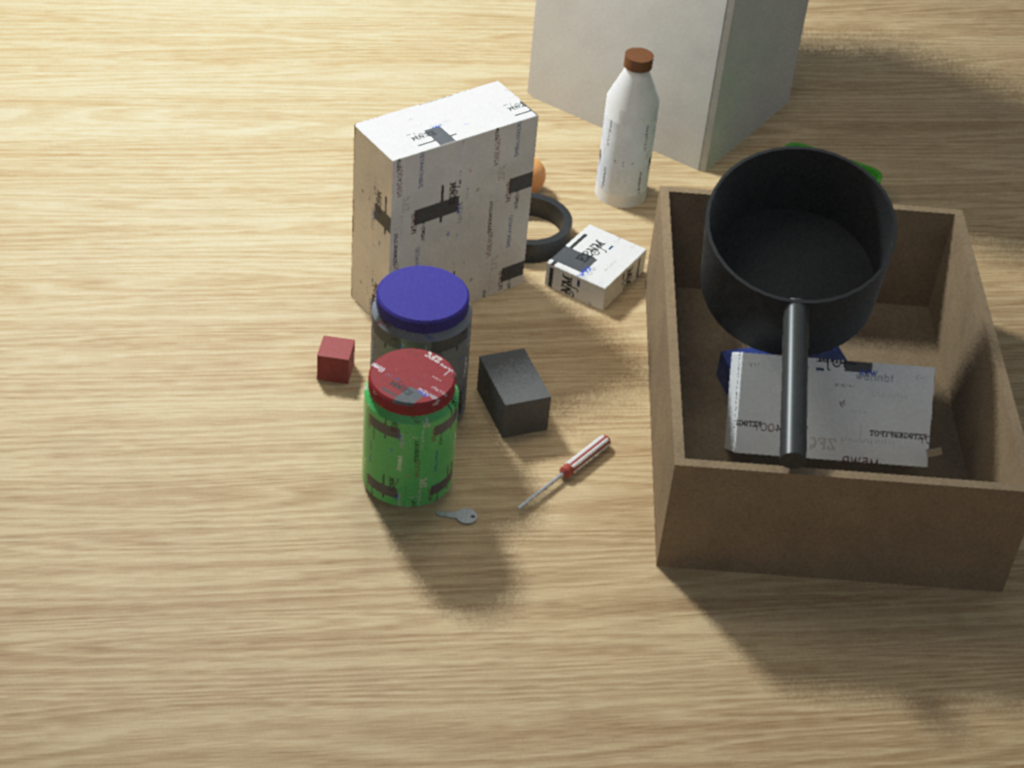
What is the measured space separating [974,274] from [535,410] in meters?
0.437

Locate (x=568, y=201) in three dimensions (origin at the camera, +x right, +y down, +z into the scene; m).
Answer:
(0.061, -0.198, 1.937)

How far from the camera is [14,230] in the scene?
182.5cm

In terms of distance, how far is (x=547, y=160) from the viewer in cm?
199.4

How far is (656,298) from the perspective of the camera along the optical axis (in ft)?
5.604

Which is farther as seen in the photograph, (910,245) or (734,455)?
(910,245)

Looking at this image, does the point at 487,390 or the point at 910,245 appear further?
the point at 910,245

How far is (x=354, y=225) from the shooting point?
172.5cm

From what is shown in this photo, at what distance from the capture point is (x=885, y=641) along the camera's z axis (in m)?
1.489

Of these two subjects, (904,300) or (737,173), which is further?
(904,300)

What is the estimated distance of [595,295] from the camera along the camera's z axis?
1.790 metres

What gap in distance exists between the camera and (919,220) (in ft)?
5.796

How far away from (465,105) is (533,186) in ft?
0.789

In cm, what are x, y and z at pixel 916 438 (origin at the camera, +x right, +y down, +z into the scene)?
(36.0, 4.8, 159.2)

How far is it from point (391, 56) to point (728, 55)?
440mm

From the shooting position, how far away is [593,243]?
1833mm

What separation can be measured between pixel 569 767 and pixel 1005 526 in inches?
16.71
